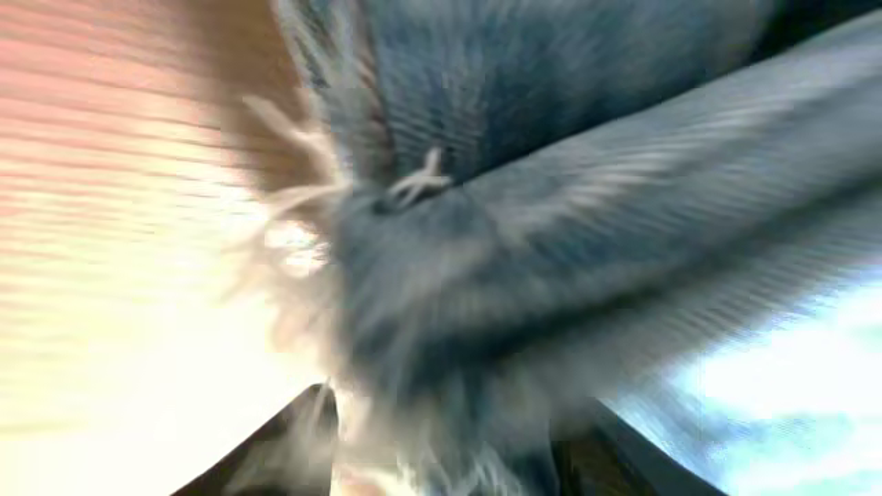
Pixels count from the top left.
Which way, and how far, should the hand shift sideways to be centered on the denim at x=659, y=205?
Best guess: 5 centimetres right.

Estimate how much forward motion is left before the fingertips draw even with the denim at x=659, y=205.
I'd say 3 centimetres.

